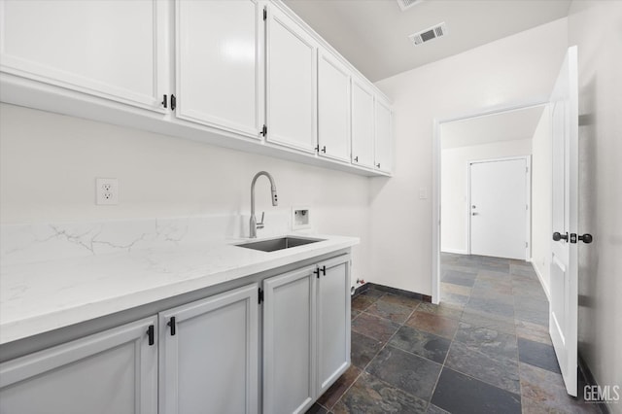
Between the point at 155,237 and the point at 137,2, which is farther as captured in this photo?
the point at 155,237

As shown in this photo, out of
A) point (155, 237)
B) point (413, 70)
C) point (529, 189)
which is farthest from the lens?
point (529, 189)

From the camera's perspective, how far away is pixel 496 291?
3.08 meters

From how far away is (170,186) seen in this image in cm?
133

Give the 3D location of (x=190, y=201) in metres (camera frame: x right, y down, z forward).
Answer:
(-0.71, -0.03, 1.41)

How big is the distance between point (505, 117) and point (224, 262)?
4.48 m

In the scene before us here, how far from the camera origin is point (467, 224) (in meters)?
5.31

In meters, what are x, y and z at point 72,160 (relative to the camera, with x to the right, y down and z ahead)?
(-1.02, -0.20, 1.04)

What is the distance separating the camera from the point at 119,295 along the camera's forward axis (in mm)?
628

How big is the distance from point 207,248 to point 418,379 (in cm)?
155

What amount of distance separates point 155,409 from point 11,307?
48 centimetres

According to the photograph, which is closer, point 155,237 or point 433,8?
point 155,237

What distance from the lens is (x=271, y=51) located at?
4.72 ft

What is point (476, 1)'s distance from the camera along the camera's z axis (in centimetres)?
188

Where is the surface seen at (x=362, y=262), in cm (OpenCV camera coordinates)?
(65, 69, 301)

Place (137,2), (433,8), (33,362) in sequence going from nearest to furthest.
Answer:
(33,362) → (137,2) → (433,8)

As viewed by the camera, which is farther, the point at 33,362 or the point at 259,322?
the point at 259,322

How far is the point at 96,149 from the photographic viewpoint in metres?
1.10

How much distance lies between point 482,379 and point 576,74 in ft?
6.30

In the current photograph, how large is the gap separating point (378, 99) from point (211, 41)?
1.97 m

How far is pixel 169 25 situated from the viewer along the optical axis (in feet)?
3.36

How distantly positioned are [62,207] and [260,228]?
102 centimetres

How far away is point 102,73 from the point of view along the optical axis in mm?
868
